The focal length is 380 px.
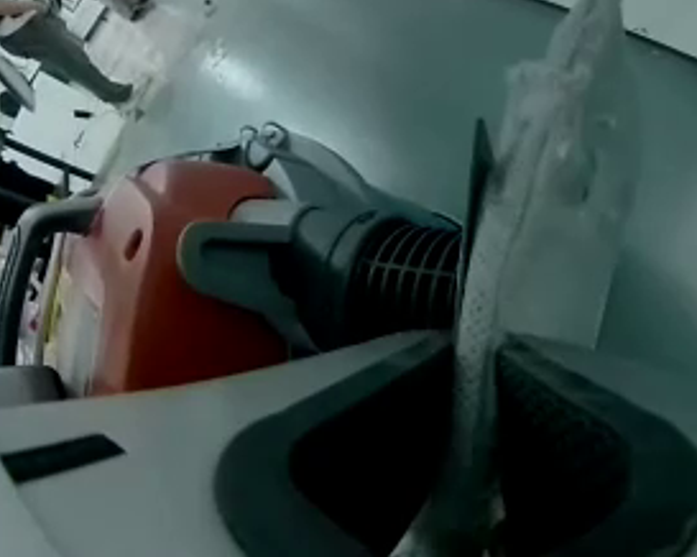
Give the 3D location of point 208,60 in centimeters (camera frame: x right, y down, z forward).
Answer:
(-51.7, -68.9, 119.9)

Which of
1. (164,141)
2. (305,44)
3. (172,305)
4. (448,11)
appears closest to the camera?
(172,305)

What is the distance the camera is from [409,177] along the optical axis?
0.58 metres

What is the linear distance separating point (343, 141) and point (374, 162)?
0.10 m

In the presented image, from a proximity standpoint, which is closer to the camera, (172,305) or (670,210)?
(172,305)

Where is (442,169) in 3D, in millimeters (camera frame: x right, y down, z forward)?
(135, -155, 543)

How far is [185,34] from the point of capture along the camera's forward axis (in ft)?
7.15

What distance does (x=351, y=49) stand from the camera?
721mm

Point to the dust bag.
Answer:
(534,159)

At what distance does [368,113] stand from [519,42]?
0.975ft

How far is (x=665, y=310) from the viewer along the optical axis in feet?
1.13

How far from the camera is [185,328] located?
0.476 feet

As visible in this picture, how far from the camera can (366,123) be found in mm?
658

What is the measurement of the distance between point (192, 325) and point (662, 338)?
0.44 meters

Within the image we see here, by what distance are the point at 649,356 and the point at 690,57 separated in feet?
1.27

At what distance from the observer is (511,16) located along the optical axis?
0.48 m

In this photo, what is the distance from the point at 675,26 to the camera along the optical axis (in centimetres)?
27.5

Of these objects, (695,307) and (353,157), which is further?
(353,157)
